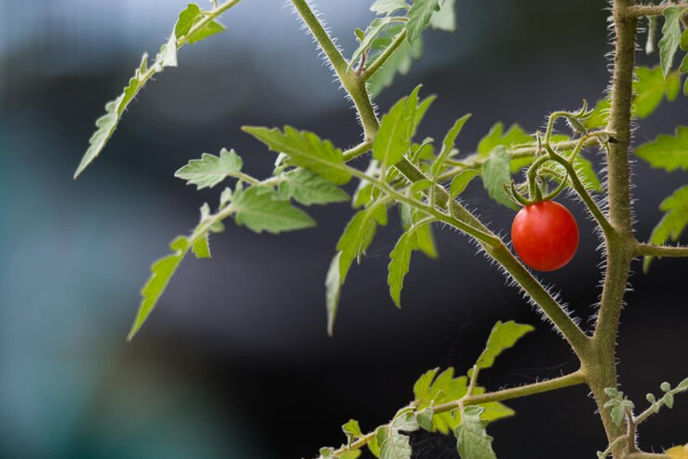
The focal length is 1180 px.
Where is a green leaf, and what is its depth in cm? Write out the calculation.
Position in the image: (305, 151)
Opposite edges: (245, 125), (350, 174)
Size in the image = √((350 - 245)² + (174 - 125)²) = 116 px
Real size ≈ 3.3 cm
Depth = focal length × real size / size in the image = 1180 × 3.3 / 116 = 33.6 cm
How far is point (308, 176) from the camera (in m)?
0.34
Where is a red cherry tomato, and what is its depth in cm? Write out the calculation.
Position in the image: (545, 236)
Opposite edges: (532, 204), (558, 268)
Size in the image = √((558 - 532)² + (268 - 204)²) = 69 px
Real size ≈ 2.4 cm
Depth = focal length × real size / size in the image = 1180 × 2.4 / 69 = 41.0 cm
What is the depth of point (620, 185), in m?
0.40
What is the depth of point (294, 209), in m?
0.33
